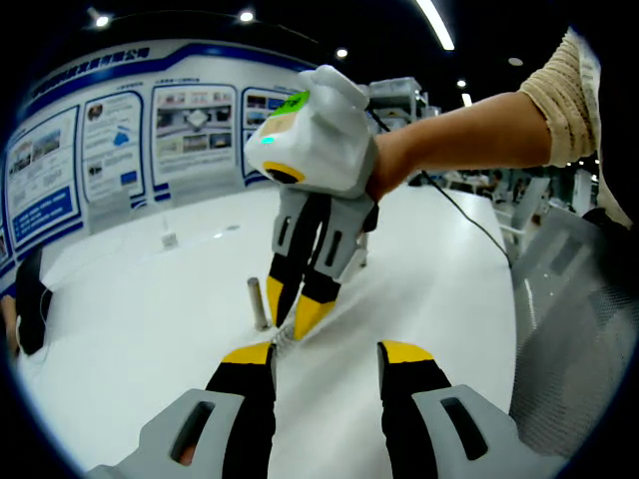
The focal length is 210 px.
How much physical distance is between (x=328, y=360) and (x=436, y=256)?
0.943 feet

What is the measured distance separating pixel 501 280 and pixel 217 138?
2378 millimetres

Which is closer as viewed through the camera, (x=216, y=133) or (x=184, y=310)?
(x=184, y=310)

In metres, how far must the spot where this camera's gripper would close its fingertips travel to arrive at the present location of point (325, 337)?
0.085

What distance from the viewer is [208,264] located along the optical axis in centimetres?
32.4

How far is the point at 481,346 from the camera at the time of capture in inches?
6.14

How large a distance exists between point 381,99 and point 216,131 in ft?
6.520

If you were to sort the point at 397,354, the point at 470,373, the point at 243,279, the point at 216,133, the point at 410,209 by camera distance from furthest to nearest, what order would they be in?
the point at 216,133
the point at 410,209
the point at 243,279
the point at 470,373
the point at 397,354

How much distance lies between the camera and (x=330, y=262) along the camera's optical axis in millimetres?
155

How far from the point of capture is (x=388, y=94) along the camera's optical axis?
1.980m

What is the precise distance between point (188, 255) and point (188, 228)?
21.7cm

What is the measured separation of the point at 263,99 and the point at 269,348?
2.681m

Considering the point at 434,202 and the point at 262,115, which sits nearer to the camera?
the point at 434,202

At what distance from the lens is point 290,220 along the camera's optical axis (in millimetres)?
178

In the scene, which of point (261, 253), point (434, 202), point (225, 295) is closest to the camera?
point (225, 295)

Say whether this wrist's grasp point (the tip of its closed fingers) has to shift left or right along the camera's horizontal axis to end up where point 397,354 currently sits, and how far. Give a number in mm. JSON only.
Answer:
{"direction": "right", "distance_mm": 33}

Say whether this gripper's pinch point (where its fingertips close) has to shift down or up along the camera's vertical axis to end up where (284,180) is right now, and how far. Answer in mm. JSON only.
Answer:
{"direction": "up", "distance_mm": 100}

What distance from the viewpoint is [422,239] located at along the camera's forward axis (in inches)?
17.10

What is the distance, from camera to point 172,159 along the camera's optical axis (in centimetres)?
152.3

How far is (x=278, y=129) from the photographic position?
10.5 centimetres

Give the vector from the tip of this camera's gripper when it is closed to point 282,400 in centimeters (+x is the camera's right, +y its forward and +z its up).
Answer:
(-3.5, 1.2, -6.1)

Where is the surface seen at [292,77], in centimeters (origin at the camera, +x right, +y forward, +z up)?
(-40.5, 214.1, 221.5)

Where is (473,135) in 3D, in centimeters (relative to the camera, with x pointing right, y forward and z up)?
(13.9, 13.9, 10.1)

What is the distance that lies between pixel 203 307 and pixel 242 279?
0.076 meters

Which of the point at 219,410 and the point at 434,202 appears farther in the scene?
the point at 434,202

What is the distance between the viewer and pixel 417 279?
0.936 ft

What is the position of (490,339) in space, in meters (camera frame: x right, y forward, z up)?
(0.185, 0.161, -0.105)
